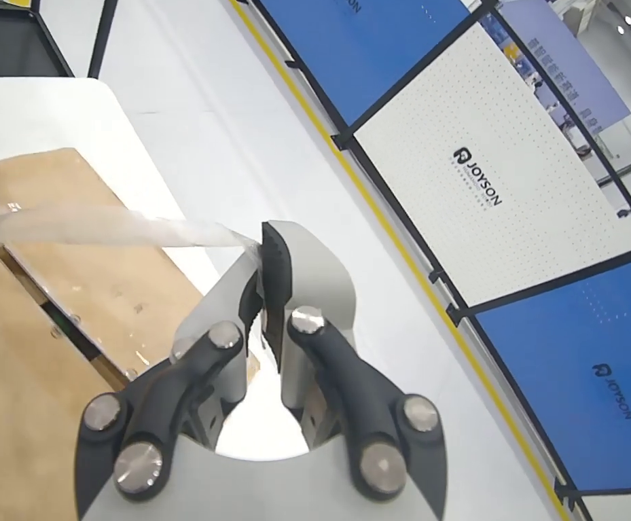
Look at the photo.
I want to know how far the spot at pixel (355, 396) is from the camera. In mm, please. Roughly is fine.
Answer:
Roughly 73 mm.
Identify whichever of the spot at pixel (206, 358) and the spot at pixel (192, 123) lies farther from the camera.
Answer:
The spot at pixel (192, 123).
how far the spot at pixel (192, 123) from the spot at pixel (332, 347)
In mm, please. Roughly is fine.
Answer:
Roughly 1518 mm.
Along the viewing direction, how far away is the spot at pixel (75, 257) (mm)? Roughly is fine.
Answer:
Roughly 268 mm.
How far is the spot at pixel (306, 299) to the spot at pixel (585, 254) (mm)? Roughly is fine.
Answer:
Roughly 2258 mm.
Give me the range from the camera to the spot at pixel (306, 299). In mm, please. Roughly is fine.
Answer:
Roughly 94 mm.
